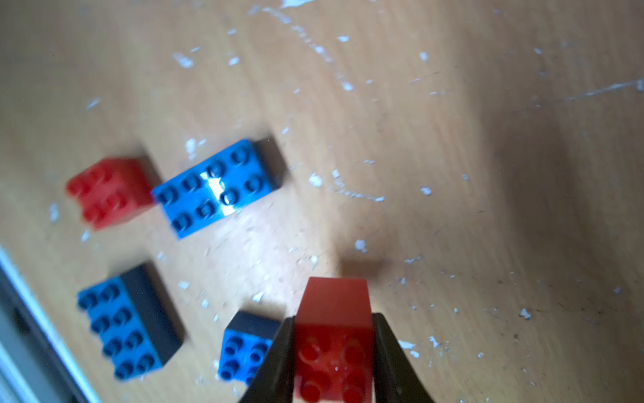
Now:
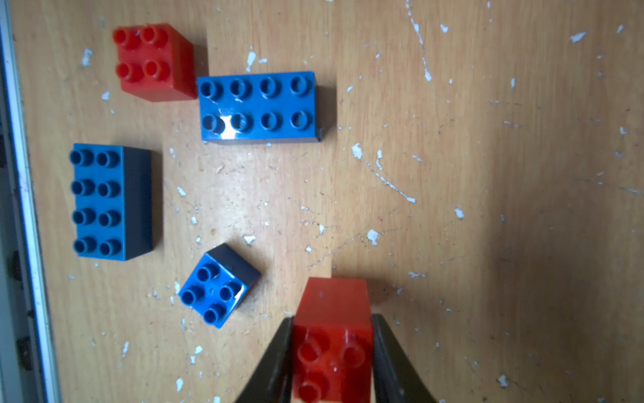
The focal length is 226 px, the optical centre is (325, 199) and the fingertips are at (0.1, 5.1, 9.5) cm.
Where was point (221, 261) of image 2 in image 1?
[242, 328]
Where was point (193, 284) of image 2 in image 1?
[226, 361]
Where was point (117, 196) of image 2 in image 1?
[131, 318]
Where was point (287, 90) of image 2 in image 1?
[231, 166]
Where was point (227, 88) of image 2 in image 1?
[180, 187]
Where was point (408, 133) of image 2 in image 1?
[352, 144]
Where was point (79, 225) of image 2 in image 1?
[111, 356]
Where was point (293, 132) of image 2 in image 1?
[252, 197]
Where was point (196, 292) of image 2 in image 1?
[231, 366]
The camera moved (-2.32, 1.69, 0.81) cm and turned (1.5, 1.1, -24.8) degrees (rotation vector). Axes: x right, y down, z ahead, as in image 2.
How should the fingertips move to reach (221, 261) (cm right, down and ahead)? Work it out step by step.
Match in image 1: (242, 328)
Lens distortion: small, but non-square pixels can throw off triangulation
Depth by eye: about 13.1 cm
Right of the camera: about -6.1 cm
Down from the camera: about 3.3 cm
From the fingertips = (right, down, depth) - fingertips = (-6.1, 3.3, 13.1) - (0.1, 5.1, 9.5) = (-6.2, -1.8, 3.6) cm
Between the fingers? no
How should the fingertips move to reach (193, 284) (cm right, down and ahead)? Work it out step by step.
Match in image 1: (226, 361)
Lens distortion: small, but non-square pixels can throw off triangulation
Depth by eye: about 13.1 cm
Right of the camera: about -7.7 cm
Down from the camera: about 4.6 cm
From the fingertips = (right, down, depth) - fingertips = (-7.7, 4.6, 13.1) - (0.1, 5.1, 9.5) = (-7.8, -0.5, 3.6) cm
Between the fingers? no
